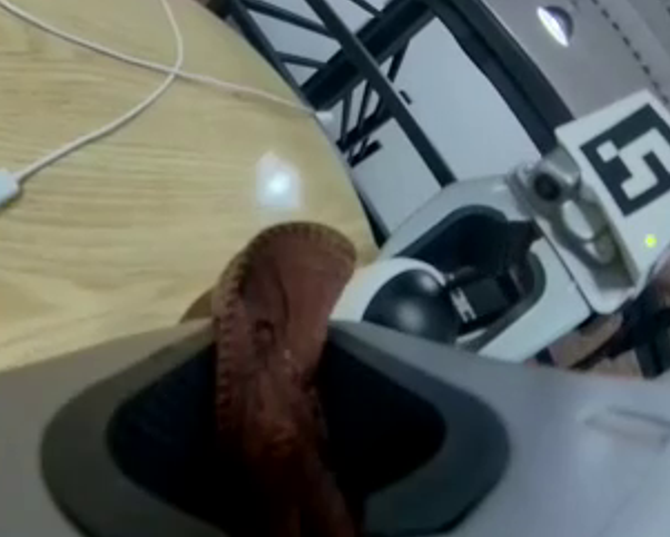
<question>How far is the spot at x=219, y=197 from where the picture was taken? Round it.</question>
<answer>22 centimetres</answer>
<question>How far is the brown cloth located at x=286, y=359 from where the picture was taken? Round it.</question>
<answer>10 centimetres</answer>
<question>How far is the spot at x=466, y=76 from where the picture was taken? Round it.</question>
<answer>330 centimetres</answer>
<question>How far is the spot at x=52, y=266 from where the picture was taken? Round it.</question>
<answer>13 centimetres</answer>
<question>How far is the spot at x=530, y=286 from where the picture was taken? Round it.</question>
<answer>19 centimetres</answer>
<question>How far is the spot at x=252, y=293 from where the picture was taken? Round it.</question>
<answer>9 centimetres</answer>
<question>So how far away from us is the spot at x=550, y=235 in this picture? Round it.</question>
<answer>18 centimetres</answer>
